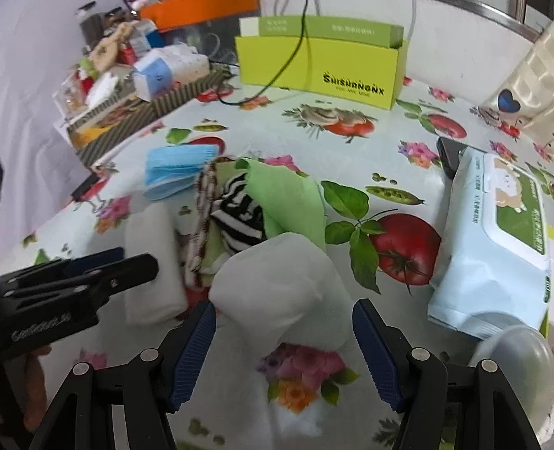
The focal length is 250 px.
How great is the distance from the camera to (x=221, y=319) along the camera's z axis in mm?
160

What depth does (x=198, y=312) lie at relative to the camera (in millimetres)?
102

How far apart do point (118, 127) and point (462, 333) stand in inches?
19.37

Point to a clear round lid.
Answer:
(509, 348)

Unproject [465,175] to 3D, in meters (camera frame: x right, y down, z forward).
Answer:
(0.140, -0.039, 0.149)

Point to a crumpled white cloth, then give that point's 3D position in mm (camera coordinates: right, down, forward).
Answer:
[283,287], at (3, 29, 117)

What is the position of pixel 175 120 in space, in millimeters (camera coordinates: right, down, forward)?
(-158, -163, 348)

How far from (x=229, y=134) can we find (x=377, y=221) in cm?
20.7

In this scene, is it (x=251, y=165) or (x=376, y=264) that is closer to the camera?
(x=251, y=165)

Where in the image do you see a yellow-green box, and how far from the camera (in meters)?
(316, 68), 0.327 meters

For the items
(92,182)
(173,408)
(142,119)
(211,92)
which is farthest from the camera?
(211,92)

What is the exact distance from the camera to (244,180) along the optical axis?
16.1 cm

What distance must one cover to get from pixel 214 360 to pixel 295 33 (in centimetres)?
40.6

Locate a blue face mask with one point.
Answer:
[178,167]

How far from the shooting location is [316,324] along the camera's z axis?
0.122 metres

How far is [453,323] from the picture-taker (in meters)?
0.114

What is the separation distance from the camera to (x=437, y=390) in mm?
52

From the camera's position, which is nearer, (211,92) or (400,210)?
(400,210)

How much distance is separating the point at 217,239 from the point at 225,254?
0.039ft

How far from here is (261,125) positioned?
1.000ft

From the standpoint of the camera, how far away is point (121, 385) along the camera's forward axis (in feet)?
0.198
